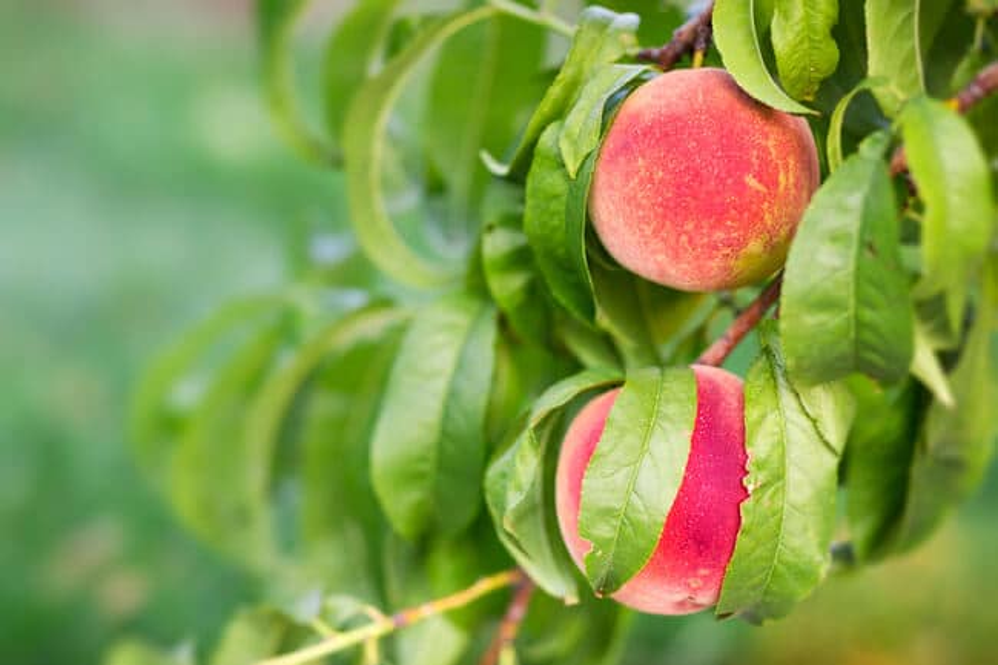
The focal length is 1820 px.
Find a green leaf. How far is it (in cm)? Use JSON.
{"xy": [785, 487], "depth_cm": 49.8}
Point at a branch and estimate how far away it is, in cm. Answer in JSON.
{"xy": [742, 324], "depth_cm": 54.0}
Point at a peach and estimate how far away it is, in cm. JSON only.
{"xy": [690, 510], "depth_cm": 50.8}
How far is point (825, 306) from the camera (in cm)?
46.6
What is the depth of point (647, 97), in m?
0.51
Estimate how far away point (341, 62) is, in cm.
68.2
